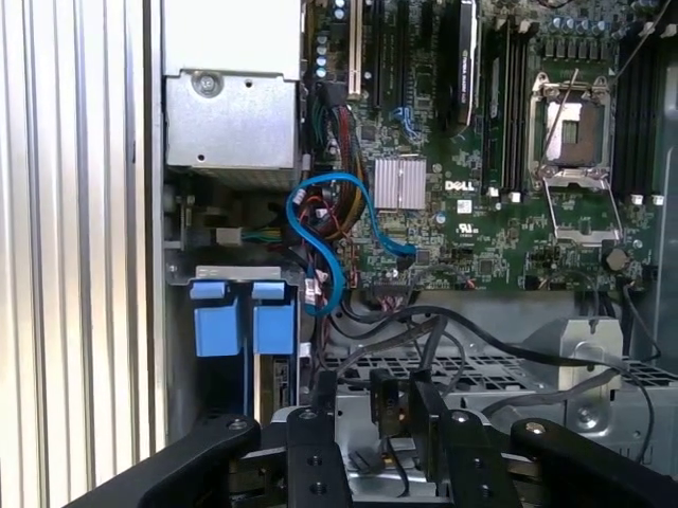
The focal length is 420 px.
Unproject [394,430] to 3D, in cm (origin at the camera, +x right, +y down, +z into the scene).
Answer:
(2.2, 6.8, 16.7)

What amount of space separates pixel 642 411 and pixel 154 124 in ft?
1.246

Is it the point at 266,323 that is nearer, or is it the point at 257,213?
the point at 266,323

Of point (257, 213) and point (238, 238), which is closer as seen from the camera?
point (238, 238)

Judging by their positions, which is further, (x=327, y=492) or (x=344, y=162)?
(x=344, y=162)

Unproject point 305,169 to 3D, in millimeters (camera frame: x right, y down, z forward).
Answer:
(-26, -72, 337)

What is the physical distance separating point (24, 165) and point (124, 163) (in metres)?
0.079

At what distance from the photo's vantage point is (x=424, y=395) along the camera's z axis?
0.446ft

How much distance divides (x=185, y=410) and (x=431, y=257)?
228mm

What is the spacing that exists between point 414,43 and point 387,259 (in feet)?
0.601

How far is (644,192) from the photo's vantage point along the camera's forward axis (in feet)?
1.224

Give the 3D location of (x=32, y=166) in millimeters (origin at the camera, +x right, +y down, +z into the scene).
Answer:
(-256, -78, 347)

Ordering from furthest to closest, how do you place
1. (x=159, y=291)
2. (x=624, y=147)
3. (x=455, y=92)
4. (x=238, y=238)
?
(x=624, y=147) > (x=455, y=92) > (x=238, y=238) > (x=159, y=291)

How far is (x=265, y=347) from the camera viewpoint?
8.84 inches

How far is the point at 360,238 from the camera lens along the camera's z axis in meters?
0.360

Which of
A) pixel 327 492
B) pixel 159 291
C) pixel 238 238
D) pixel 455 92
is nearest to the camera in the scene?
pixel 327 492

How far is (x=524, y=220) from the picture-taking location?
1.226ft

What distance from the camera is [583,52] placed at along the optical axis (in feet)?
1.173

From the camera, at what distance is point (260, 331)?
224mm

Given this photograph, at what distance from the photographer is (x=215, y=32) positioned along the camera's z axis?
0.199 m

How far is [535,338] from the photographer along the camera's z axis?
1.085 feet

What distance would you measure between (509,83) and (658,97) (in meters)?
0.144

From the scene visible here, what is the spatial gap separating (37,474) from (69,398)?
7.4cm
